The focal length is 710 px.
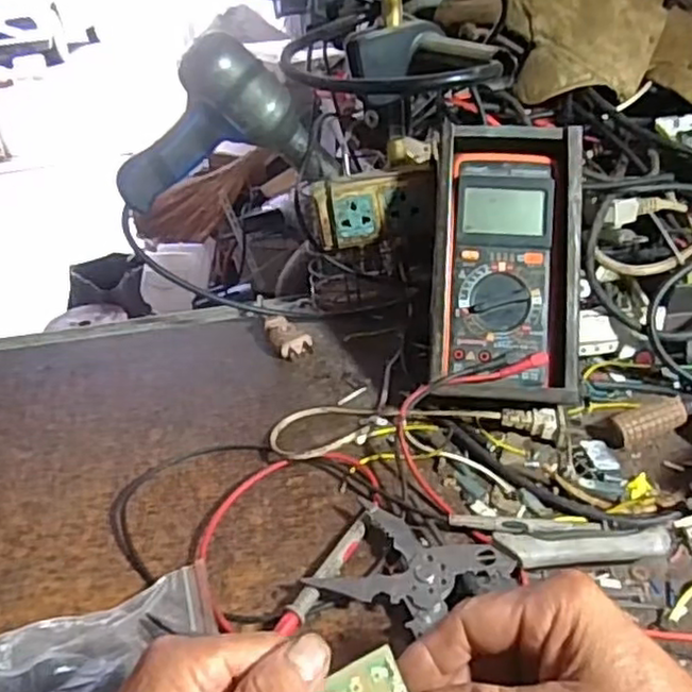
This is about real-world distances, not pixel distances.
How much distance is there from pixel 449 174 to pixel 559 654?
0.350 meters

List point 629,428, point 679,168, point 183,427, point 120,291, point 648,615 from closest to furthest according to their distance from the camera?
point 648,615 → point 629,428 → point 183,427 → point 679,168 → point 120,291

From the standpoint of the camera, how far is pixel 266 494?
49.0 centimetres

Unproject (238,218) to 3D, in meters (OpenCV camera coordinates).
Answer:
(-0.310, -0.370, 2.065)

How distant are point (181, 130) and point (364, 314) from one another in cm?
23.3

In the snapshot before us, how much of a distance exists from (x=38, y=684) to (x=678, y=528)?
35.8 centimetres

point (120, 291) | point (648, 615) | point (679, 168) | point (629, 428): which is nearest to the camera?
point (648, 615)

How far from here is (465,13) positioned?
2.177ft

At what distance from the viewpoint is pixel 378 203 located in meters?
0.586

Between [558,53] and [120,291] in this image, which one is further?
[120,291]

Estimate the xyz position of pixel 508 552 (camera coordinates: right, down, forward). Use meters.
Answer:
(0.093, 0.117, 0.411)

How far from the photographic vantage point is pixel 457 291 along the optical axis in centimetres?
53.5

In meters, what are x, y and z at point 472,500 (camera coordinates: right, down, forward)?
(0.083, 0.100, 0.469)

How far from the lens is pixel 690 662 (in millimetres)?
368

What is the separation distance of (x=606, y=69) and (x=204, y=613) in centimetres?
58.3

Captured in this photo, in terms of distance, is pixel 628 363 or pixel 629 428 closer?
pixel 629 428

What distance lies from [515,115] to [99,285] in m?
1.730

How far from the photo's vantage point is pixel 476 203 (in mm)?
534

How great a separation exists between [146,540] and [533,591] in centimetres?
26.4

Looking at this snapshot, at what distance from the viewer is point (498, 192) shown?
53.4 cm

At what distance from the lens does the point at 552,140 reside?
527mm

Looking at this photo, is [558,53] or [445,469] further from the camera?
[558,53]

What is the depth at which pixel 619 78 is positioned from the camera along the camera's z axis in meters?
0.666
